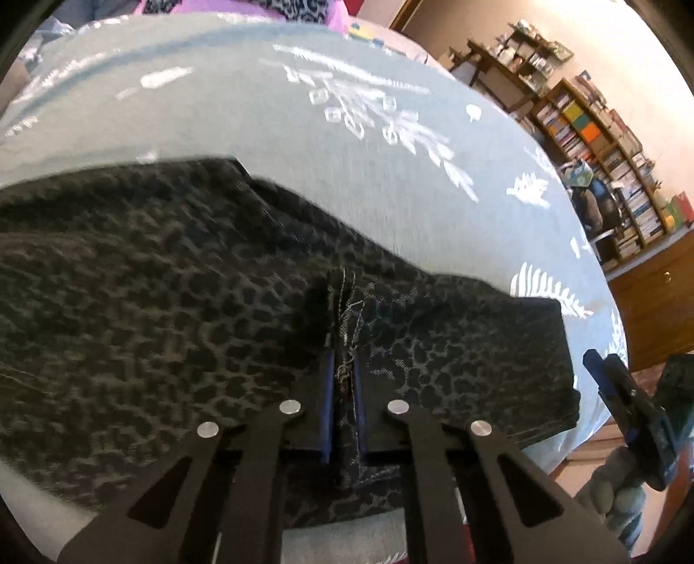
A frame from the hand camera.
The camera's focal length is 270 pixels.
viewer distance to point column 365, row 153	0.263 m.
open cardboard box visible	No.
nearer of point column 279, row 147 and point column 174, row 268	Point column 174, row 268.
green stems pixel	Not found.
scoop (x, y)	Not in view.
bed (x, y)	column 269, row 143
